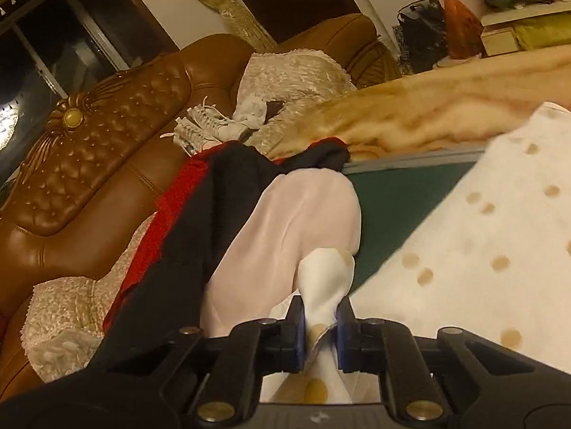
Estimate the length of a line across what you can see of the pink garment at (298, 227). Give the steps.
Actual size ≈ 16.8 cm
Edges: (204, 295), (353, 188)
Apparent size = √((353 - 204)² + (295 - 188)²) = 183 px
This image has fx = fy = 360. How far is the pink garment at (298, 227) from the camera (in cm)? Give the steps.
Distance from the camera = focal length · actual size / apparent size = 360 · 16.8 / 183 = 33.0 cm
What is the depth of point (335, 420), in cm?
5.7
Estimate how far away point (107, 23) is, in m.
2.112
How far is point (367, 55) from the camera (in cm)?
134.0
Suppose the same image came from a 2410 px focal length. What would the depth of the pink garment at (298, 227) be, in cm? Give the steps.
Distance from the camera = focal length · actual size / apparent size = 2410 · 16.8 / 183 = 221.2 cm
